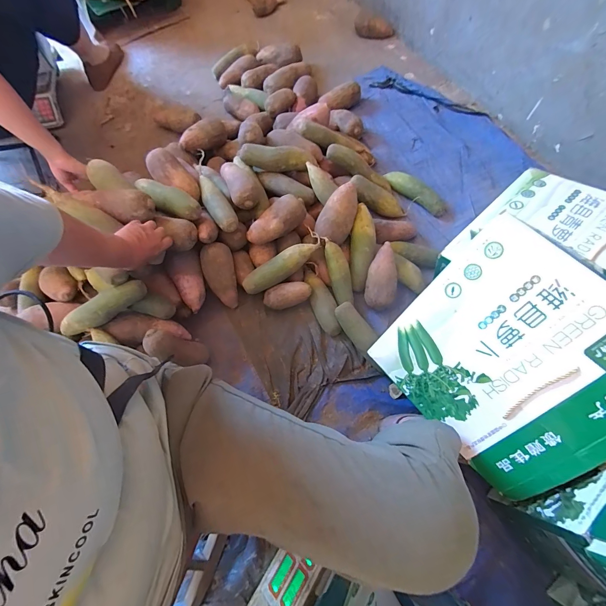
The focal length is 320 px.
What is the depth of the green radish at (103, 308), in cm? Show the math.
Edges: (62, 334), (142, 282)
True span ≈ 19.6 cm
Span in the image = √((142 - 62)² + (334 - 282)²) = 95 px
Depth = focal length × true span / span in the image = 320 × 19.6 / 95 = 66.0 cm
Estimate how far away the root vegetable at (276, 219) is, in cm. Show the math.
Edges: (254, 244), (300, 198)
True span ≈ 15.8 cm
Span in the image = √((300 - 254)² + (244 - 198)²) = 65 px
Depth = focal length × true span / span in the image = 320 × 15.8 / 65 = 77.8 cm
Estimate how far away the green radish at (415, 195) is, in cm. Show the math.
Edges: (387, 173), (447, 211)
True span ≈ 19.9 cm
Span in the image = √((447 - 387)² + (211 - 173)²) = 71 px
Depth = focal length × true span / span in the image = 320 × 19.9 / 71 = 89.7 cm
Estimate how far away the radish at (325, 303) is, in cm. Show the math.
Edges: (311, 271), (334, 336)
True span ≈ 17.4 cm
Span in the image = √((334 - 311)² + (336 - 271)²) = 69 px
Depth = focal length × true span / span in the image = 320 × 17.4 / 69 = 80.7 cm
